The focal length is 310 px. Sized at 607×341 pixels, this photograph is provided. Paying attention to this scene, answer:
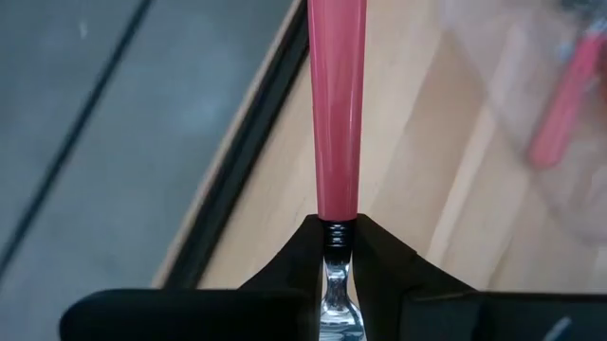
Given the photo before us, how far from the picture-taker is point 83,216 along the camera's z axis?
126.3cm

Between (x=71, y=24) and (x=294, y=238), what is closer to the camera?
(x=294, y=238)

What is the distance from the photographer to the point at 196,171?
46.75 inches

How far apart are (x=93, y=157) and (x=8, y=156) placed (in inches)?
18.82

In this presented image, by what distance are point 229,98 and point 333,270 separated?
1223 mm

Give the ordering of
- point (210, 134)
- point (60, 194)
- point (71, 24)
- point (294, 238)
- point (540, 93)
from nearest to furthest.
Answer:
point (294, 238), point (540, 93), point (210, 134), point (60, 194), point (71, 24)

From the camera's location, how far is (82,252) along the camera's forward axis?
1223 mm

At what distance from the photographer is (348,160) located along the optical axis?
97 millimetres

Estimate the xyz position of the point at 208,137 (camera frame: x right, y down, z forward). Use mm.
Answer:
(-388, -141, 1215)

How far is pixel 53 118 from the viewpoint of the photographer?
141.9 cm

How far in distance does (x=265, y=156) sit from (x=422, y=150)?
0.402 ft

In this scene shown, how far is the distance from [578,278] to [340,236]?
19.1 cm

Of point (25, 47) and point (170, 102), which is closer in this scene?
point (170, 102)

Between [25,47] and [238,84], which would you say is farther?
[25,47]

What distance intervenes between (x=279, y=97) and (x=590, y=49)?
22.3cm

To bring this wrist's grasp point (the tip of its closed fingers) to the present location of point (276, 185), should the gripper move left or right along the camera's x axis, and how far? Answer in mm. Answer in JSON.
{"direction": "left", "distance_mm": 34}

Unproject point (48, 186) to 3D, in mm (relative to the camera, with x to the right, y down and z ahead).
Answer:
(-1128, 56, 1330)

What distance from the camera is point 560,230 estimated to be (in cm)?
20.0

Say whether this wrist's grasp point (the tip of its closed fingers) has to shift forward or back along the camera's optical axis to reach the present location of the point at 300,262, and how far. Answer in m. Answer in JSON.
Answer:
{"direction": "back", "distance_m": 0.041}

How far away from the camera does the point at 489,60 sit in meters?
0.234

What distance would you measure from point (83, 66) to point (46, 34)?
34.6cm

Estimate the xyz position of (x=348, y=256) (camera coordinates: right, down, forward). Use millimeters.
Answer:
(14, 28, 103)

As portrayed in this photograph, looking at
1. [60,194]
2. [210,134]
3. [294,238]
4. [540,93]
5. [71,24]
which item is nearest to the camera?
[294,238]

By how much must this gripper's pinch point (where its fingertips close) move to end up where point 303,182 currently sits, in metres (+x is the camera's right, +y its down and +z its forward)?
(-0.013, -0.012, 0.132)

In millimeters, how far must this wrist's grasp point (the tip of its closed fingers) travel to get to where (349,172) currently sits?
23

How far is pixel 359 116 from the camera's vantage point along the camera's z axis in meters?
0.097

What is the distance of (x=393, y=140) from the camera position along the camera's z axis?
9.25 inches
